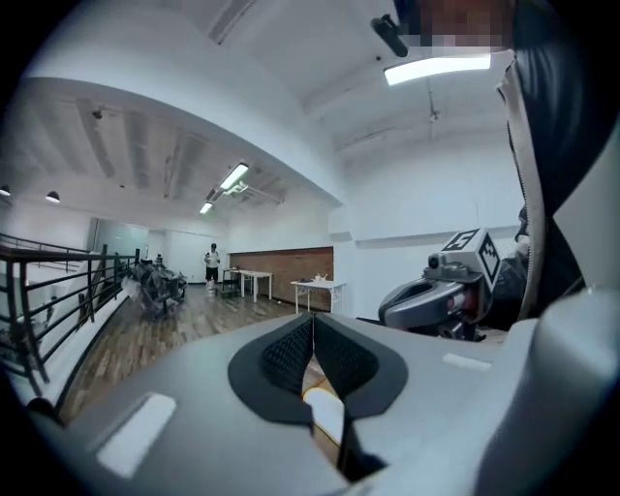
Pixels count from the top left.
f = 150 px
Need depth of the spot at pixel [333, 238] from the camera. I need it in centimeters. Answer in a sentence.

From the viewpoint of this photo, the spot at pixel [333, 238] is 270.7 centimeters away.

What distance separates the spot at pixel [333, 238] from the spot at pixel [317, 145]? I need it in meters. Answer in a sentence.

The 3D distance between the spot at pixel [333, 238] and the spot at pixel [317, 145] comes to 1.619 meters.

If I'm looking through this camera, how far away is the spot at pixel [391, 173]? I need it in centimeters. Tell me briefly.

The spot at pixel [391, 173] sits 221.5 centimeters from the camera.

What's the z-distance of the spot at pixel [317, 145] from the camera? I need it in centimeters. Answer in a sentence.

The camera sees the spot at pixel [317, 145] at a depth of 201.6 centimeters.

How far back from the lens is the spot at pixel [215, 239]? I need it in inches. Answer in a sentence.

Along the camera's viewing axis, the spot at pixel [215, 239] is 216.1 inches out.

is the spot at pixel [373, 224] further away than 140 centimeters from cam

yes

